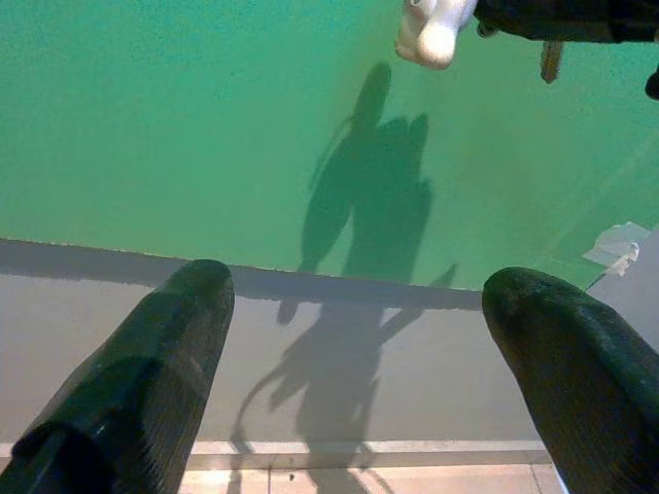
<question>0.5 m — is point <44, 148> closer than that to the camera? (Y/N)</question>
<answer>Y.</answer>
<question>0.034 m — is point <580, 418> closer than that to the camera? (Y/N)</question>
<answer>N.</answer>
<question>0.2 m — is point <539, 343> closer than that to the camera? (Y/N)</question>
<answer>Y.</answer>
<question>1 m — is point <298, 445> closer than that to the camera? (Y/N)</question>
<answer>Y.</answer>
